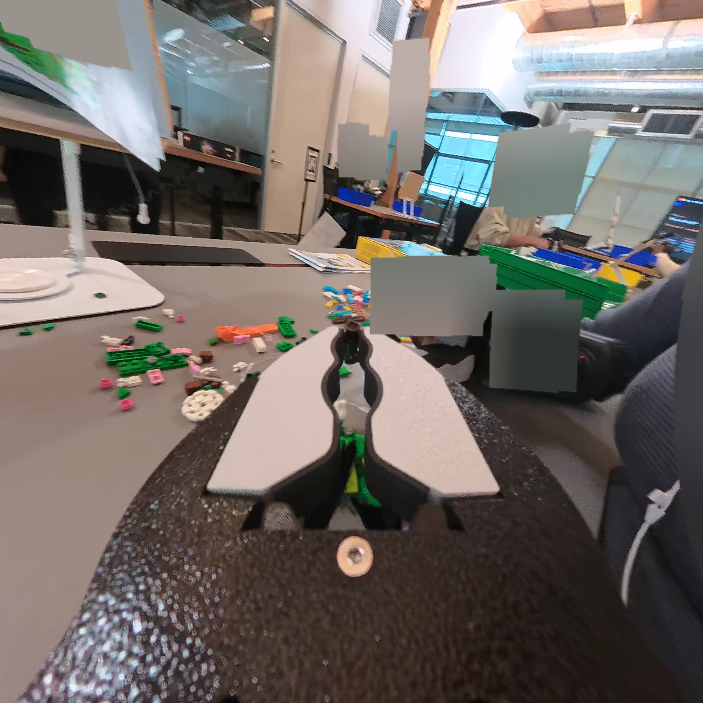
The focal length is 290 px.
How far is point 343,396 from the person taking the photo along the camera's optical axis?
28.6 centimetres

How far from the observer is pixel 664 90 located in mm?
3618

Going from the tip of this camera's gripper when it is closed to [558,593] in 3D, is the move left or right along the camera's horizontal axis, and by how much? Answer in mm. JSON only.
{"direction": "right", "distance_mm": 32}

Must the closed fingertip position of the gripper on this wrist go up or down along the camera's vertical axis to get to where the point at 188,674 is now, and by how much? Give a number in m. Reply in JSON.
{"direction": "down", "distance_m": 0.051}

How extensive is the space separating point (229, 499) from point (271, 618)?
0.083 ft

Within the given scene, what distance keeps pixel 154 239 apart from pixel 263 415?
2.059ft

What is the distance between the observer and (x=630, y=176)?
497.4cm

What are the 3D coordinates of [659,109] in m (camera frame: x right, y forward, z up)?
(4.665, 4.460, 3.662)

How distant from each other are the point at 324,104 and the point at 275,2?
103.9 centimetres

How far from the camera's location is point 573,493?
0.247 metres

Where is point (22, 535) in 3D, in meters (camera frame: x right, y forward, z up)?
(-0.152, 0.137, -0.085)

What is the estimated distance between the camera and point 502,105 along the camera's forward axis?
14.412ft

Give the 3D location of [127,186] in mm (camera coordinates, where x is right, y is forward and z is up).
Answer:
(-1034, 1365, 765)

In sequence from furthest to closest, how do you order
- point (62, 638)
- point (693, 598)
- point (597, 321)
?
1. point (597, 321)
2. point (693, 598)
3. point (62, 638)

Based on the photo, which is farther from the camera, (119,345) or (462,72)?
(462,72)

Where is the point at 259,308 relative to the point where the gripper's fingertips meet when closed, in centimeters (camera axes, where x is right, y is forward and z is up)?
(-12.7, 26.1, 4.9)

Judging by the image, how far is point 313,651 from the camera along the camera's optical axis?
0.131ft

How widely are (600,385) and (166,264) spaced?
570 mm

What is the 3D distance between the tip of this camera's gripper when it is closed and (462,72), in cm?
572.9

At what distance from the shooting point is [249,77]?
3.299m

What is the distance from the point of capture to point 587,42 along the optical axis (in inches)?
136.73

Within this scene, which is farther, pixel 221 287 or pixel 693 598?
pixel 221 287

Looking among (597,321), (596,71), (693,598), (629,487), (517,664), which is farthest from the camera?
(596,71)

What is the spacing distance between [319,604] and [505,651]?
1.03 inches

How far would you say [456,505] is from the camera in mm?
61

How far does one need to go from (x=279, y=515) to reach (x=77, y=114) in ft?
1.296
